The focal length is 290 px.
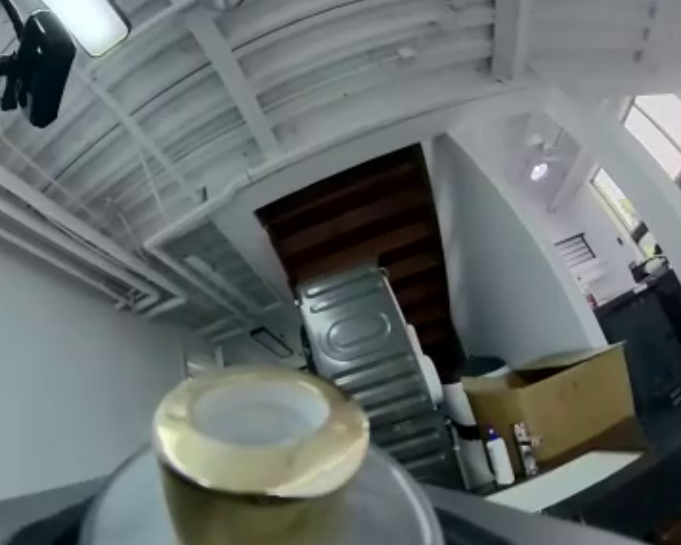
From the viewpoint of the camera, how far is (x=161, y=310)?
223.4cm

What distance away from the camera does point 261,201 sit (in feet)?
6.384

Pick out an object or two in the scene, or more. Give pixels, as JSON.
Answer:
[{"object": "gold cap", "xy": [259, 465]}]

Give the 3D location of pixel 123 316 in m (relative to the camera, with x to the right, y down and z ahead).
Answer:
(-1.801, 0.303, 1.956)

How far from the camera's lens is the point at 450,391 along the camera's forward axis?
1882mm

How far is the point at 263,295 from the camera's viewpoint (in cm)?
307.9

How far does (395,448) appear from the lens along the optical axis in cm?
117.5

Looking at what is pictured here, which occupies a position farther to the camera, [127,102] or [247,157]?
[247,157]

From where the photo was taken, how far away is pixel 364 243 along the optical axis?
251.8 cm

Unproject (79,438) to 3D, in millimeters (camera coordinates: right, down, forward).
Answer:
(-1498, 927, 1042)

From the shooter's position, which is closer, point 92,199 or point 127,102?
point 127,102

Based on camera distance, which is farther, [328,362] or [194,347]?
[194,347]

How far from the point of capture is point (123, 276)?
1806 mm

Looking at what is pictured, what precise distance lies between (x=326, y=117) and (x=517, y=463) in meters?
2.054

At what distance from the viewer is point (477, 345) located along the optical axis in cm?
269.9

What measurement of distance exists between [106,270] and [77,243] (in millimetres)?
310

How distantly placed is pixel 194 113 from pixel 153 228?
0.960 metres

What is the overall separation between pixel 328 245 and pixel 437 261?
96.8 cm
